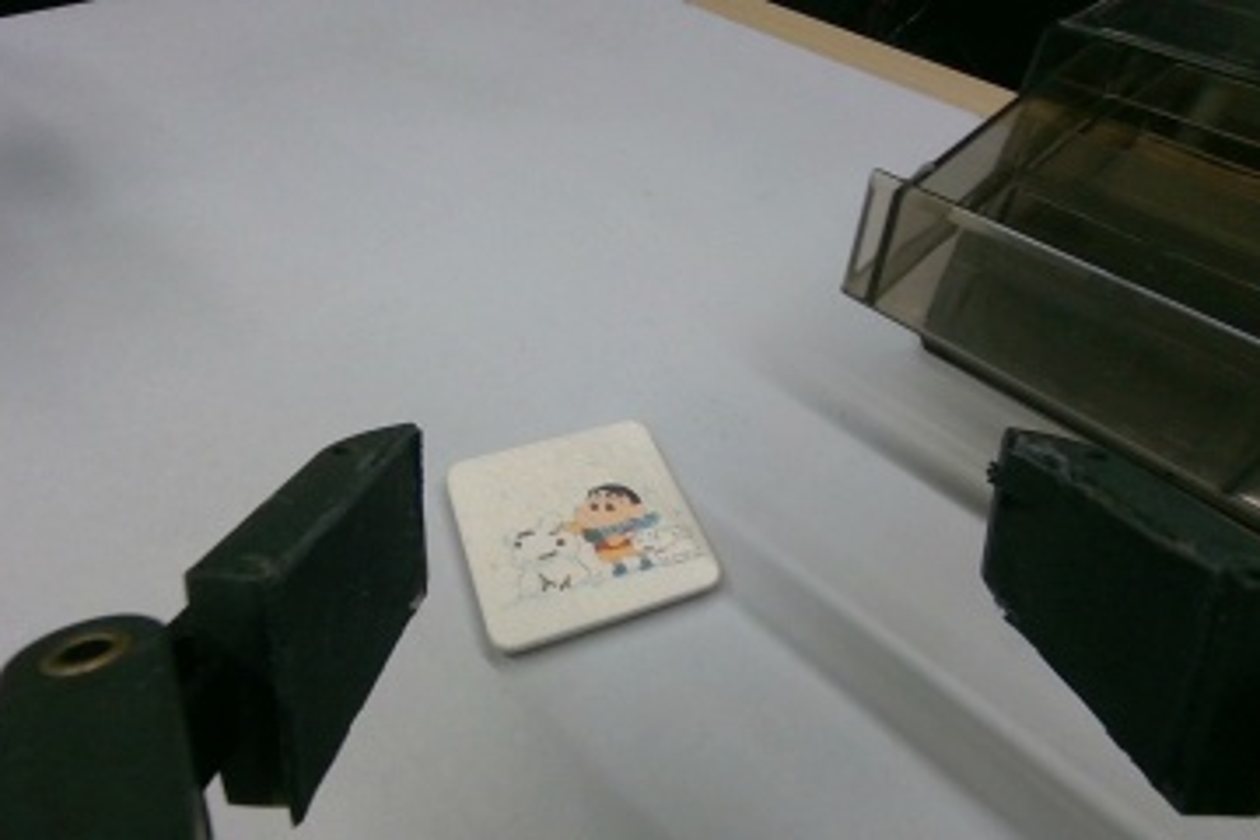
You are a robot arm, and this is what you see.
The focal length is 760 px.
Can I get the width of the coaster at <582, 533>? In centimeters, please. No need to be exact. 6
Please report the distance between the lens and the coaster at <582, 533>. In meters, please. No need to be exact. 0.20
